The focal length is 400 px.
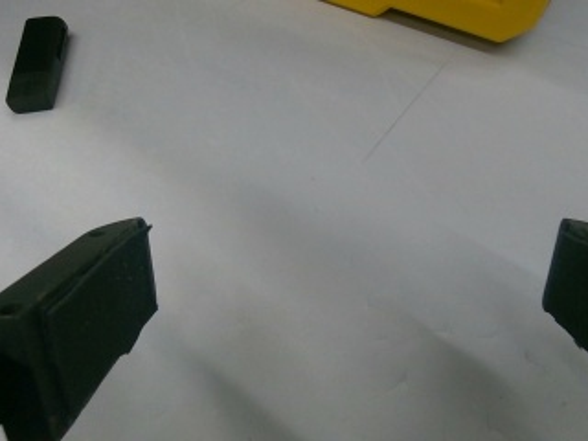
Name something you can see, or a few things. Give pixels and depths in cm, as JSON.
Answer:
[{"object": "block", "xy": [37, 63], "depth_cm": 18.0}]

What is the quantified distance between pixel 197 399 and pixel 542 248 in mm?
117

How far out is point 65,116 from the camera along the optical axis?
17.3 centimetres

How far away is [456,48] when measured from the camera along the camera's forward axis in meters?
0.197

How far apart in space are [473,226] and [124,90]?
158mm

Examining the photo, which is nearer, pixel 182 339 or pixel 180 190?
pixel 182 339

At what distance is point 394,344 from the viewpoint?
11.2 centimetres

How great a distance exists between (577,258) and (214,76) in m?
0.164

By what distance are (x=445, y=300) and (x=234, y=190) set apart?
3.21 inches

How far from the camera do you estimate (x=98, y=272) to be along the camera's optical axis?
68 mm

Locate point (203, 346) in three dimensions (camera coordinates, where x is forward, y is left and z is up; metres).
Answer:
(0.114, 0.026, -0.036)

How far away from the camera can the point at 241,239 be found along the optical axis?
13.5cm

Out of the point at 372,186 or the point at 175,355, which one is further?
the point at 372,186

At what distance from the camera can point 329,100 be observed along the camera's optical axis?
0.577ft

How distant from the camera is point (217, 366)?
0.111 meters

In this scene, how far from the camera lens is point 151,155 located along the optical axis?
6.25 inches

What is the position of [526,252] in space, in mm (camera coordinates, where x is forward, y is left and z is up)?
(128, -77, -11)

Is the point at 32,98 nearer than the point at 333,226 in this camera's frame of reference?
No
